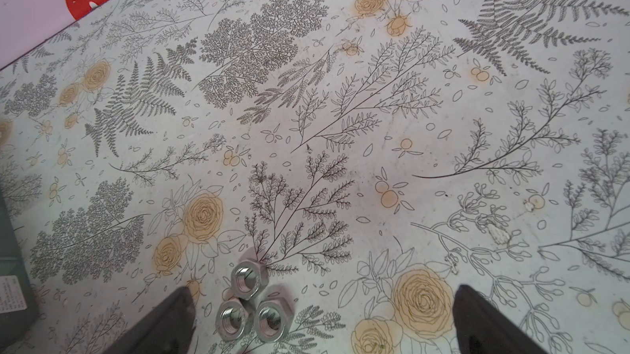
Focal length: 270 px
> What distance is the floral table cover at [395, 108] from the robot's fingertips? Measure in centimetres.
16.3 cm.
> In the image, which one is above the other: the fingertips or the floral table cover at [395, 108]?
The floral table cover at [395, 108].
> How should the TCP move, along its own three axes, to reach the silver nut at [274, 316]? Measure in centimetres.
3.6 cm left, then 9.5 cm down, then 5.9 cm forward.
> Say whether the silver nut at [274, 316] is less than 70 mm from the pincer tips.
No.
